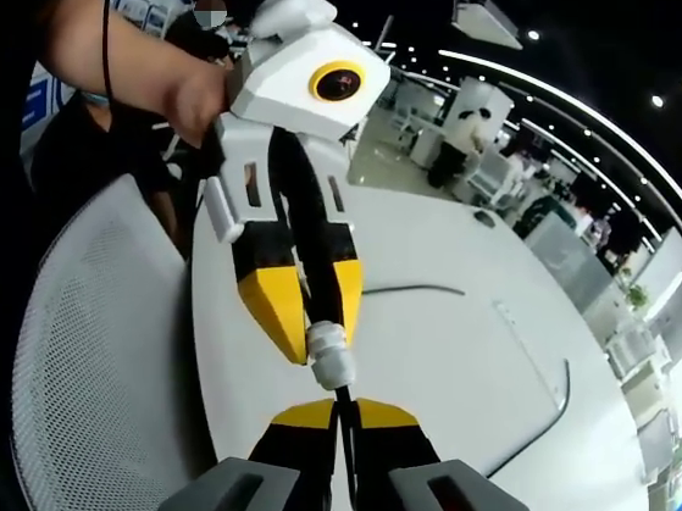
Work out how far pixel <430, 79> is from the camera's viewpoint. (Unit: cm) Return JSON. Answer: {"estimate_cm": 444}
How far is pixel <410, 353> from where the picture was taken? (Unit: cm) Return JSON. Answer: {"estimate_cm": 34}
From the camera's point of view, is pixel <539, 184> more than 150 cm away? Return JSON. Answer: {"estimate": true}
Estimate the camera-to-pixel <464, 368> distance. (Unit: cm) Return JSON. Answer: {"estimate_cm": 35}
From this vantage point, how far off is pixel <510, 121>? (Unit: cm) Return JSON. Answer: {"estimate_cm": 385}
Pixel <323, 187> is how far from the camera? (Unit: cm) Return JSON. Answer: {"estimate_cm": 15}
